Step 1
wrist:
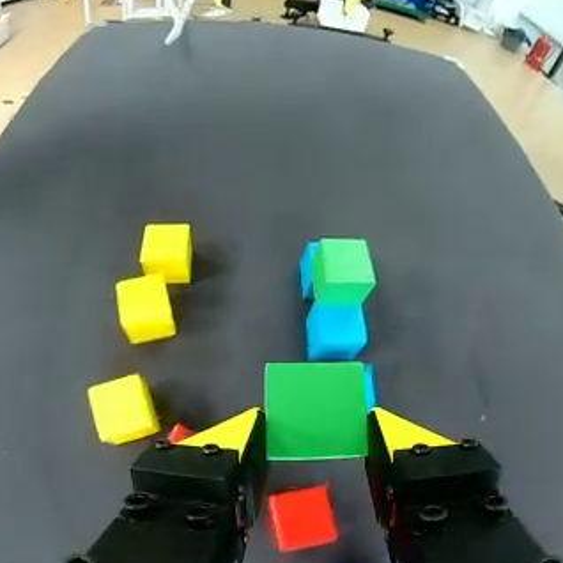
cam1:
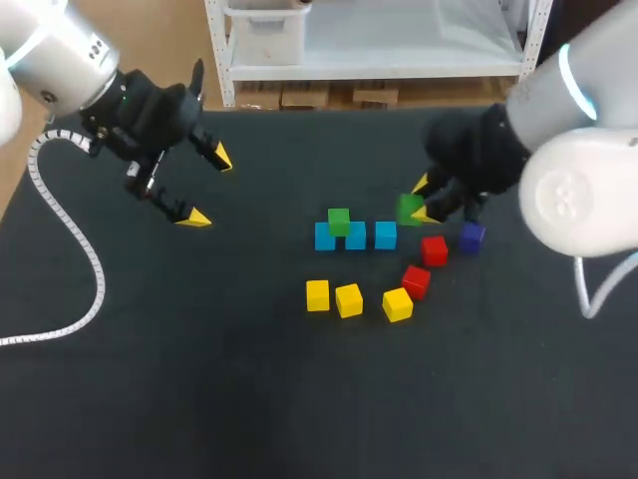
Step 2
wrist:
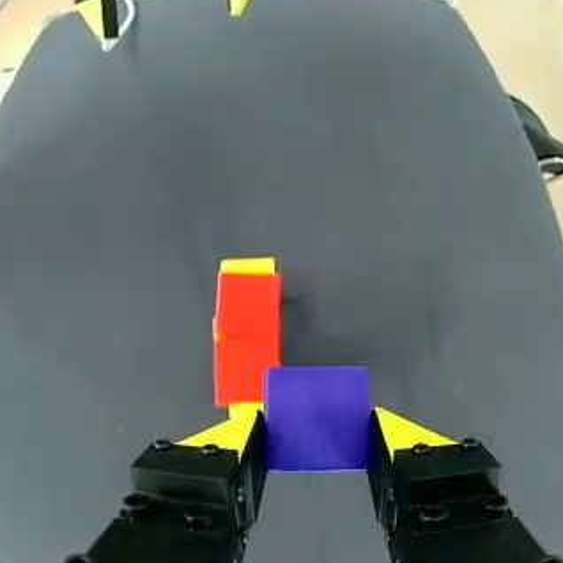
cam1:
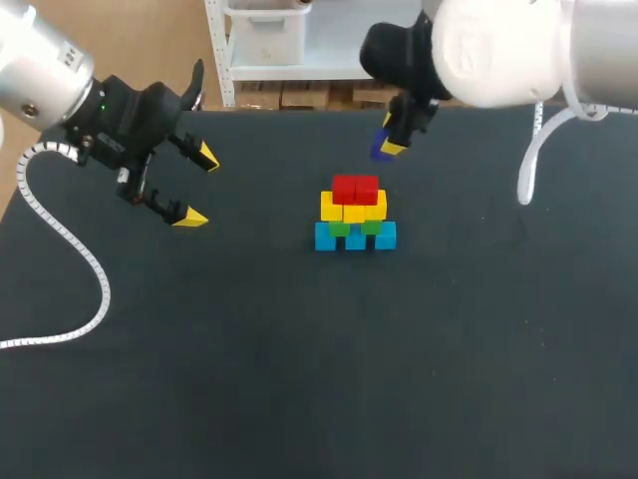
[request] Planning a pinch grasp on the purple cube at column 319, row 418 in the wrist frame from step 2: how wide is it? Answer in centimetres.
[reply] 3.5
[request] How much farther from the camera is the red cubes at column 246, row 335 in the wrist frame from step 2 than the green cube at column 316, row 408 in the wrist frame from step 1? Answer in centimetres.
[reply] 5.1
